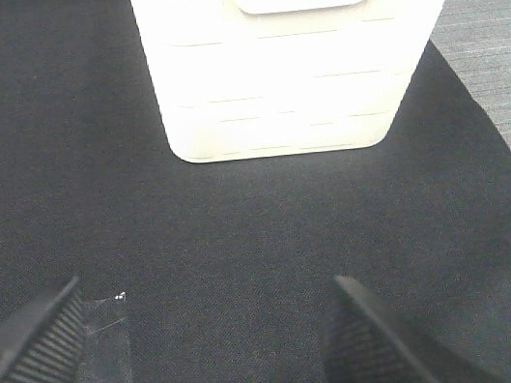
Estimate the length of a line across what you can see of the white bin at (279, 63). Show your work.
Physical size ≈ 21.0 cm
Opposite edges: (148, 67), (415, 67)
Size in the image = 415 - 148 = 267 px
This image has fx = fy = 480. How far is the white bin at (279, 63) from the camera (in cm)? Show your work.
Depth = focal length * physical size / size in the image = 480 * 21.0 / 267 = 37.8 cm
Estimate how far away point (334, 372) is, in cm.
11.6
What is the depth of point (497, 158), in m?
0.45
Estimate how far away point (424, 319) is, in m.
0.36
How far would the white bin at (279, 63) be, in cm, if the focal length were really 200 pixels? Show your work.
Depth = focal length * physical size / size in the image = 200 * 21.0 / 267 = 15.7 cm
